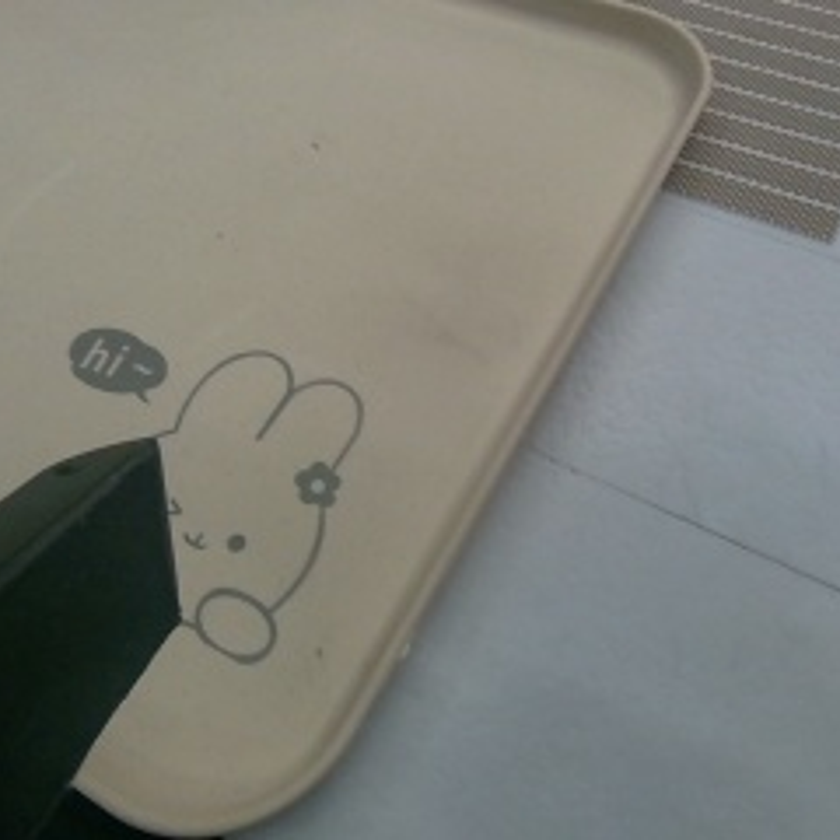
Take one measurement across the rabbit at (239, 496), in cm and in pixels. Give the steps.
Physical size ~ 7.0 cm
Opposite edges: (185, 625), (293, 370)
Apparent size = sqrt((293 - 185)**2 + (625 - 370)**2) = 277 px
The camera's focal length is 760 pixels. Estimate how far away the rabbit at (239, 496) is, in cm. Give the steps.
Depth = focal length * physical size / apparent size = 760 * 7.0 / 277 = 19.2 cm
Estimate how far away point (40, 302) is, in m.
0.23
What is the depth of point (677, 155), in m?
0.24
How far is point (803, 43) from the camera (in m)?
0.26
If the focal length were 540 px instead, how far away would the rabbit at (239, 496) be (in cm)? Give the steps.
Depth = focal length * physical size / apparent size = 540 * 7.0 / 277 = 13.6 cm
